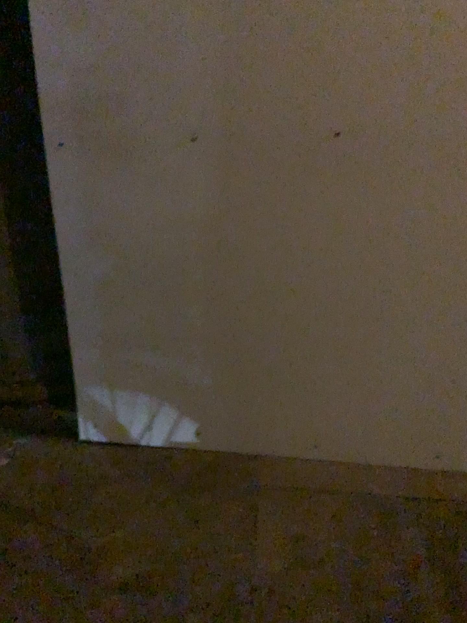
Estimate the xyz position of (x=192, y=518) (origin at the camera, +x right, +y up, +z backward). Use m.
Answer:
(-0.12, -0.65, -1.59)

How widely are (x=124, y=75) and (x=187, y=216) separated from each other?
0.43 metres

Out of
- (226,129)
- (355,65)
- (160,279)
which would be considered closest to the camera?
(355,65)

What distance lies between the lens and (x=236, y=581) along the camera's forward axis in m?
1.40

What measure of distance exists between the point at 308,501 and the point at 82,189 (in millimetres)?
1205

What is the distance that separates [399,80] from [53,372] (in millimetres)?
1539

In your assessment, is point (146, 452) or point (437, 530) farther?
point (146, 452)

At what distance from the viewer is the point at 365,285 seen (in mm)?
1619

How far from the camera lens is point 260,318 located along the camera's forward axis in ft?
5.58

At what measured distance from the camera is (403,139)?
1444 millimetres

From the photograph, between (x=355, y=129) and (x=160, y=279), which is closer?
(x=355, y=129)

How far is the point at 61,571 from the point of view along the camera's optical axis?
1.43 m

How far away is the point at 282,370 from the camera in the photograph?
176 centimetres

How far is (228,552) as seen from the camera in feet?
4.85

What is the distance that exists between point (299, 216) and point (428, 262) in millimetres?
414

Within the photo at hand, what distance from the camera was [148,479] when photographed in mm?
1752

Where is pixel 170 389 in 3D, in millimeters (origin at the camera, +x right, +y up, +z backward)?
(-221, -300, -1847)

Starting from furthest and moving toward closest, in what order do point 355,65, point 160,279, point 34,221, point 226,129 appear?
point 34,221, point 160,279, point 226,129, point 355,65

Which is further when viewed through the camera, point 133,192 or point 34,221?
point 34,221

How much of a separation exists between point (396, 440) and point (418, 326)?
44 cm

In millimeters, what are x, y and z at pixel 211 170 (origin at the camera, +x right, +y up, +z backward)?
(-61, 394, -1531)

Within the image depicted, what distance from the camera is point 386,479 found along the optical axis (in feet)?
5.75

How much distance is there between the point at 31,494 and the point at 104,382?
428 millimetres
